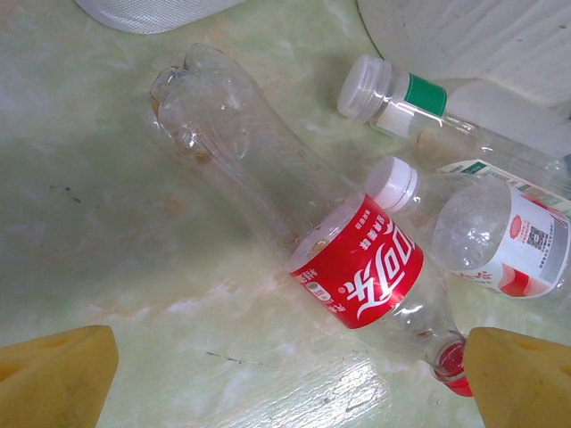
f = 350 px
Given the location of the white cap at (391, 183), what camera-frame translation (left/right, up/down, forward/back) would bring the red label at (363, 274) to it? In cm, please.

2.4 cm to the right; 4.7 cm up; 3.5 cm forward

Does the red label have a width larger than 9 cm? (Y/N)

N

